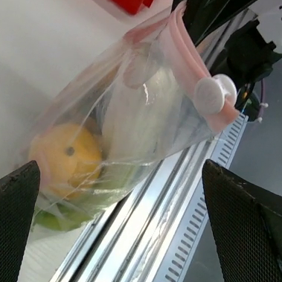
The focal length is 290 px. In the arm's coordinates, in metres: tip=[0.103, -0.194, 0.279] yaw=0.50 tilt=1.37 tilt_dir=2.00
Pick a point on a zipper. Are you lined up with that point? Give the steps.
Zipper: at (192, 52)
Spot straight below the gripper: (59, 237)
Error right in the picture: about 0.019 m
Error up in the picture: about 0.039 m
Picture right, in the arm's axes = (cos(yaw), sin(yaw)) = (cos(0.50), sin(0.50)) = (0.878, 0.479)
Picture up, in the arm's axes = (-sin(yaw), cos(yaw)) = (-0.479, 0.878)
Move = error right * picture right + error up * picture up = 0.019 * (0.878, 0.479) + 0.039 * (-0.479, 0.878) = (-0.002, 0.043) m
Target = tip + move = (0.103, -0.194) + (-0.002, 0.043) = (0.101, -0.151) m
Length of the move = sqrt((-0.002)^2 + 0.043^2) = 0.043 m
Lined up (within 0.02 m)? 0.043 >= 0.02, so no
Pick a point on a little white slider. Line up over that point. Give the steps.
Little white slider: at (216, 93)
Spot straight below the gripper: (59, 237)
Error right in the picture: about 0.025 m
Error up in the picture: about 0.016 m
Picture right, in the arm's axes = (cos(yaw), sin(yaw)) = (cos(0.50), sin(0.50)) = (0.878, 0.479)
Picture up, in the arm's axes = (-sin(yaw), cos(yaw)) = (-0.479, 0.878)
Move = error right * picture right + error up * picture up = 0.025 * (0.878, 0.479) + 0.016 * (-0.479, 0.878) = (0.014, 0.026) m
Target = tip + move = (0.103, -0.194) + (0.014, 0.026) = (0.117, -0.168) m
Length of the move = sqrt(0.014^2 + 0.026^2) = 0.030 m
Lined up to begin with (within 0.02 m)? 0.030 >= 0.02, so no
